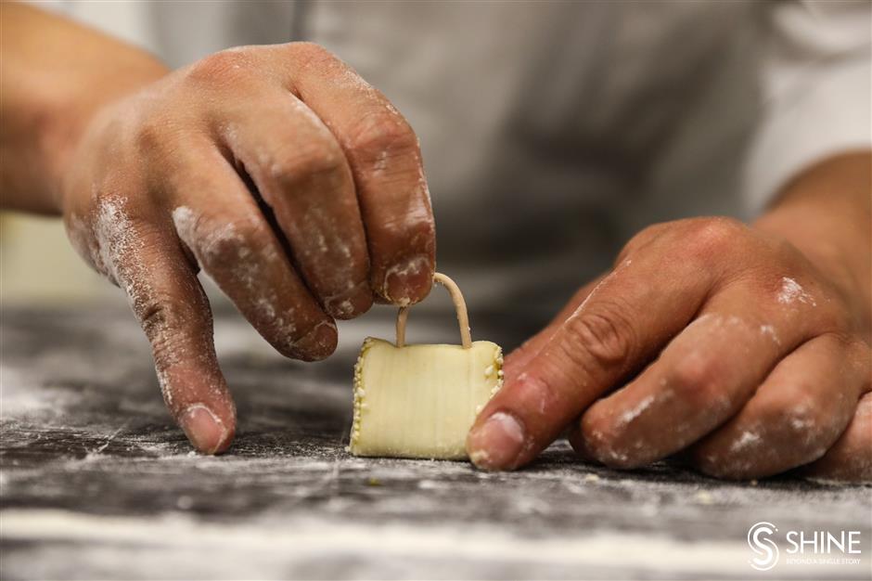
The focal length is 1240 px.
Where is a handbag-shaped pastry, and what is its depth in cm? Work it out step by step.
Position in the image: (421, 392)
Edges: (352, 453), (490, 342)
Span in pixels = √((490 − 352)² + (453 − 342)²) = 177 px
Physical span ≈ 4.2 cm
Distance from the camera = focal length × physical span / span in pixels = 1240 × 4.2 / 177 = 29.4 cm
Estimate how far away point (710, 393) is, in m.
0.269
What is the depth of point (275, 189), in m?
0.280
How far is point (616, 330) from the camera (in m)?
0.281
